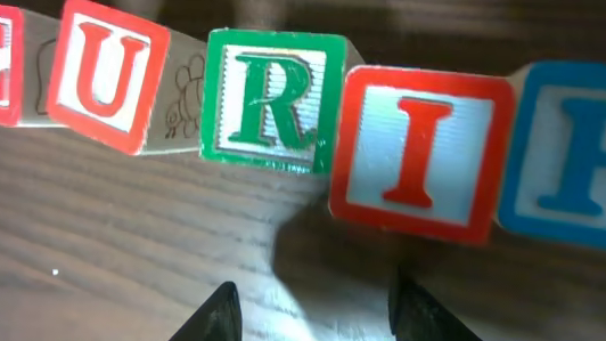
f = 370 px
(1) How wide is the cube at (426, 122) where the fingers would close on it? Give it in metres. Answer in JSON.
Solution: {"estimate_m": 0.030}
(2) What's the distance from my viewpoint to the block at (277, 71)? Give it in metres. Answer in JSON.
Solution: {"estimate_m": 0.075}
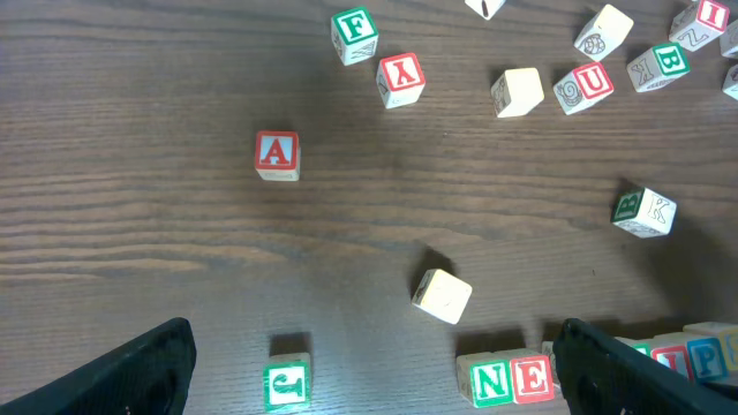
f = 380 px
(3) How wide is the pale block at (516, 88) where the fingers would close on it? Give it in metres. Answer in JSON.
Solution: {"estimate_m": 0.041}
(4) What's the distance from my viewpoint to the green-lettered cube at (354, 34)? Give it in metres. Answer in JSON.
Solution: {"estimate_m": 0.303}
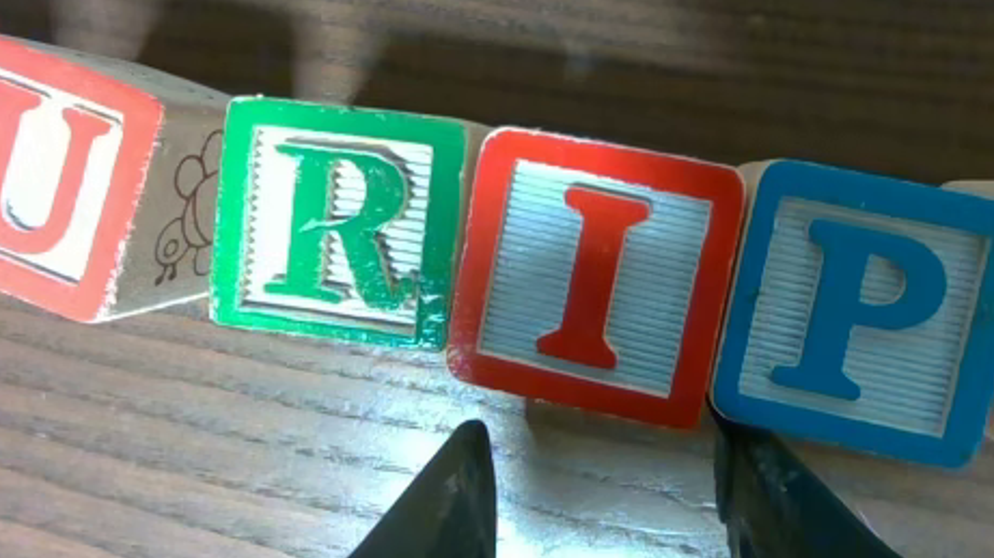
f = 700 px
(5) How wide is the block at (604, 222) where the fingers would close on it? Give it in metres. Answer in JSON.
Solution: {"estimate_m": 0.030}
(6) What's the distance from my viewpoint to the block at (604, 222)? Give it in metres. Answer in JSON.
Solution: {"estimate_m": 0.078}
